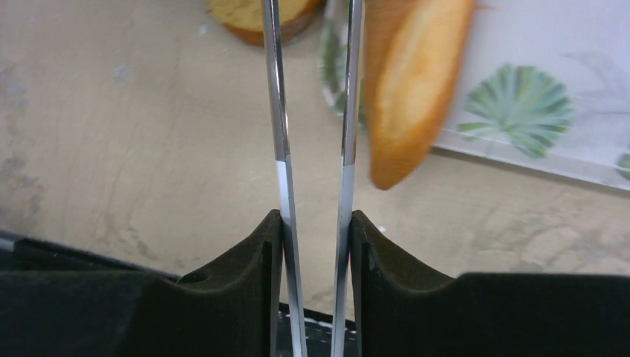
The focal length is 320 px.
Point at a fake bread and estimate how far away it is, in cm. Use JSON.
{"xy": [416, 29], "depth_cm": 16.9}
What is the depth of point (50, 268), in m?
0.33
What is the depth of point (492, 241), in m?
0.26
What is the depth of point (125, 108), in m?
0.27
